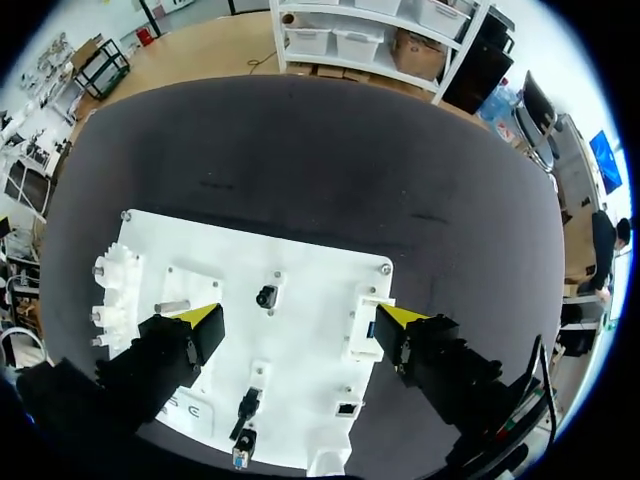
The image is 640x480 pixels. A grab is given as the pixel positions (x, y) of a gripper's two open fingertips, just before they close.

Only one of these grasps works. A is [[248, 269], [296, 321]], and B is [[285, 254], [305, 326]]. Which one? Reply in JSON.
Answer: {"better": "A", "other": "slips"}

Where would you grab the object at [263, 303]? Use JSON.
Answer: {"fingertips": [[251, 289], [291, 299]]}

